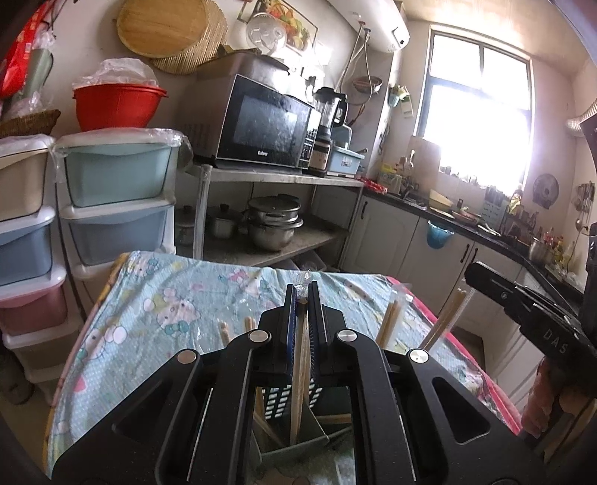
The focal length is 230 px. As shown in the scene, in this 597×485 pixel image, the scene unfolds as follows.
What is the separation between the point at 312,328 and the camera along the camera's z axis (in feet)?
0.273

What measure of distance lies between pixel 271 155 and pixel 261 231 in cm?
32.0

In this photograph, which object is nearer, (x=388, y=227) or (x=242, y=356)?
(x=242, y=356)

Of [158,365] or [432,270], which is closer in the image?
[158,365]

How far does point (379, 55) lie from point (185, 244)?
2.009 meters

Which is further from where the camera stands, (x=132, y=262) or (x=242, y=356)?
(x=132, y=262)

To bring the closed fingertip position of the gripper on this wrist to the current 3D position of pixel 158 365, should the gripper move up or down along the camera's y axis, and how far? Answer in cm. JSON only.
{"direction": "down", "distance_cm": 15.0}

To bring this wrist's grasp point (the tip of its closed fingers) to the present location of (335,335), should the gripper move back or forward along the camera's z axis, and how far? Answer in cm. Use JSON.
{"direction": "back", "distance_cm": 5.5}

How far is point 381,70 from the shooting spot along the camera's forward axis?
1.428 meters

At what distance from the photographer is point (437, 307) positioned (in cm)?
132.1

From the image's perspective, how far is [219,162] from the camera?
23.91 inches

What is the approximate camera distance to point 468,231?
113.3 centimetres

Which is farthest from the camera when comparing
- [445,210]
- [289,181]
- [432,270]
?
[445,210]

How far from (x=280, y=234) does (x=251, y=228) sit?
12.6 cm

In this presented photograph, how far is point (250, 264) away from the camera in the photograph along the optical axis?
0.867 meters

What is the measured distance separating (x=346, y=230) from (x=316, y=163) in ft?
2.251

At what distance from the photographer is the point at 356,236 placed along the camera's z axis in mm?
1594

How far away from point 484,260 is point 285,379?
1.562 metres

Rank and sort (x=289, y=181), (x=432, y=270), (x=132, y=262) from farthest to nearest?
(x=432, y=270)
(x=289, y=181)
(x=132, y=262)

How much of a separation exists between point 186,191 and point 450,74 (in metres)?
2.429

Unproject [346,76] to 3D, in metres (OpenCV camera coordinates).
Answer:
(0.368, -1.225, 1.403)

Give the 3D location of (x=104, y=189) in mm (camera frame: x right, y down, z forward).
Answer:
(-455, -114, 391)

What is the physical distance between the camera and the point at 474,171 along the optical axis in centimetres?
148.2

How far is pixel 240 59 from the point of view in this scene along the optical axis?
51.6 centimetres

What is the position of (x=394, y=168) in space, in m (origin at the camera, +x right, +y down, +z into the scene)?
(0.828, -0.601, 1.787)

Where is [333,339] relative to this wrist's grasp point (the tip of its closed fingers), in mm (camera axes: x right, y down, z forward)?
(13, 1, -55)

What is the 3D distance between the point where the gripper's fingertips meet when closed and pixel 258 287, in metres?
0.393
